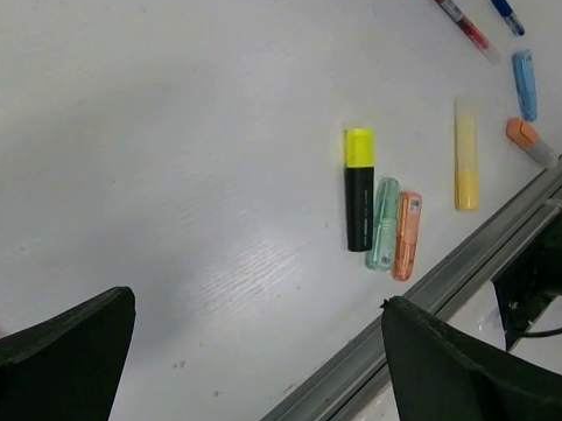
Prompt: What's the real length of the yellow-capped highlighter, longest dimension?
Response: 10.4 cm.

Prompt: Set the gripper width for the yellow-capped highlighter: how wide is it?
Response: 2.5 cm.

Prompt: Depth check: which is nearer the camera, the yellow-capped highlighter or the red pen?
Response: The yellow-capped highlighter.

